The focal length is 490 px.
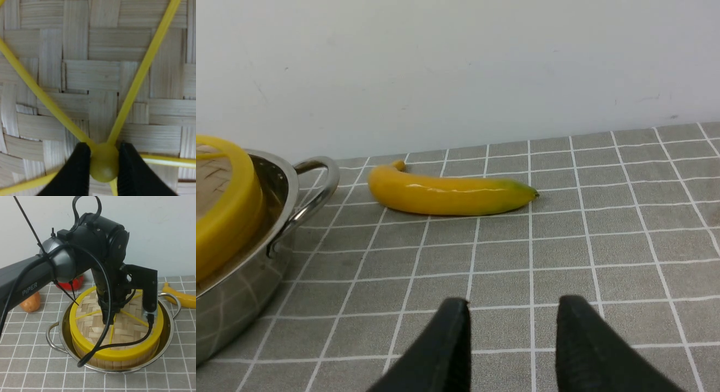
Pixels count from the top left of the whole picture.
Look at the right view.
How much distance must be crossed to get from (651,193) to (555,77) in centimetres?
16.3

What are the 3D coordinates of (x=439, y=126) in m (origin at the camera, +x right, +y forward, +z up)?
(-0.020, 0.564, 0.079)

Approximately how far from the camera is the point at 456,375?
9.3 centimetres

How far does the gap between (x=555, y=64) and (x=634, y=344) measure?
1.003 feet

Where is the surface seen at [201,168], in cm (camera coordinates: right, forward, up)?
(-21.1, 42.9, 2.2)

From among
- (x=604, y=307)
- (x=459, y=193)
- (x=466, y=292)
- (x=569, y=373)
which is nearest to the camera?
(x=569, y=373)

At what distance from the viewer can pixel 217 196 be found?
393mm

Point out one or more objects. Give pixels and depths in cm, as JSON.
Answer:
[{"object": "pot", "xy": [245, 294], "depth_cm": 36.5}]

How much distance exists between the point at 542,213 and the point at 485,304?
0.115 metres

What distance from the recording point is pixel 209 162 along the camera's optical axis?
43.3 cm

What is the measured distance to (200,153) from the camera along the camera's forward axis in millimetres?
435

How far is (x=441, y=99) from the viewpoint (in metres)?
0.544

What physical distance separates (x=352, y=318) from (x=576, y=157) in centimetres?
27.6

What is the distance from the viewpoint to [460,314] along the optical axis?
0.105 m

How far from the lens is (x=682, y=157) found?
0.473 meters

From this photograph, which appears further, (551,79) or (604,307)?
(551,79)

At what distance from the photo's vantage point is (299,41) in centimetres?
52.1

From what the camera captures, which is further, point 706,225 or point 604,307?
point 706,225
